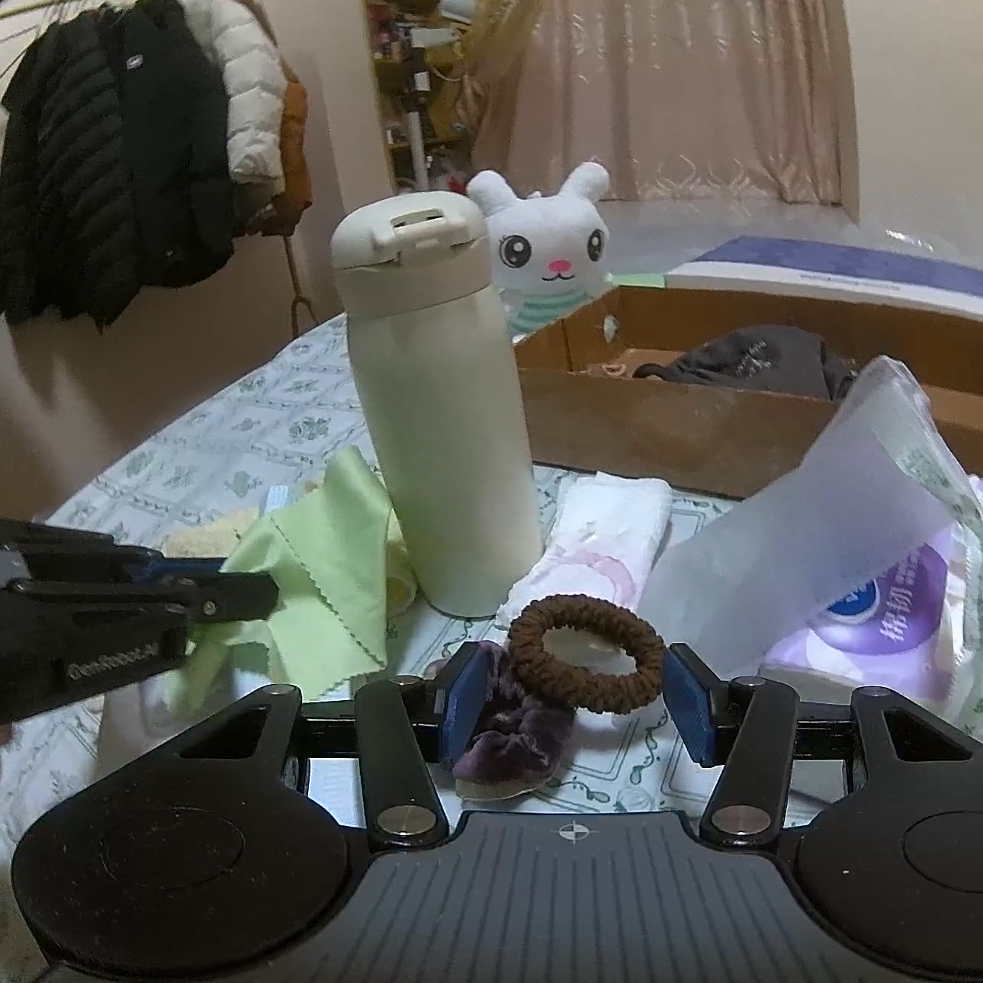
**Question:** Measure the width of the tall cream bottle at (445, 412) from the image. Use millimeters. Return JSON.
**Answer:** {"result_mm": 65}

**Question:** the dark cloth at (758, 358) vs the green cloth at (323, 557), which is further away
Return JSON.
**Answer:** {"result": "dark cloth"}

**Question:** Please compare the purple tissue pack at (918, 625) and the purple scrunchie at (514, 743) and say which is nearer to the camera. Return JSON.
**Answer:** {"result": "purple tissue pack"}

**Question:** What's the depth to the cardboard box at (651, 435)? Use millimeters. Return JSON.
**Answer:** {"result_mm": 306}

